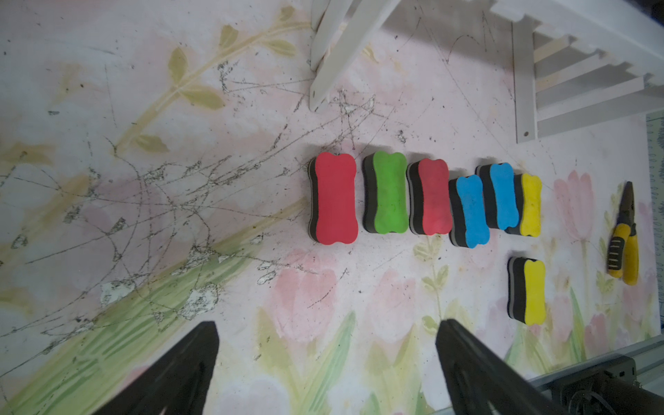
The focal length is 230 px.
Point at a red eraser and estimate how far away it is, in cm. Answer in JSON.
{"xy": [333, 170], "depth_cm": 19.3}
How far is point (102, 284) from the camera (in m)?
0.154
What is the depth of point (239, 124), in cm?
18.9
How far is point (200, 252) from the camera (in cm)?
17.5
